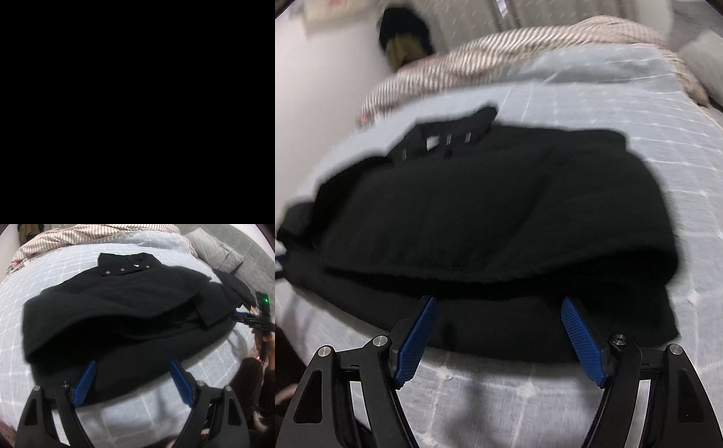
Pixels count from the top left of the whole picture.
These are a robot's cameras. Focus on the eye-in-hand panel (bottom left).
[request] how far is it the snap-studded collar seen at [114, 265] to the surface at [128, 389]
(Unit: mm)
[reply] 349 millimeters
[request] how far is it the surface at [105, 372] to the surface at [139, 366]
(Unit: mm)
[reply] 48 millimeters
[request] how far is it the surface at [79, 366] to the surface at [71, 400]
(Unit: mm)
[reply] 82 millimeters
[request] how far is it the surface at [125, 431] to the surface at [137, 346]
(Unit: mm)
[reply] 132 millimeters
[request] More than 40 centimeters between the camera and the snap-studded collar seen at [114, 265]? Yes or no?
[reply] No
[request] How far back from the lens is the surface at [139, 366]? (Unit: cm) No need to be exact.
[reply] 14 centimeters
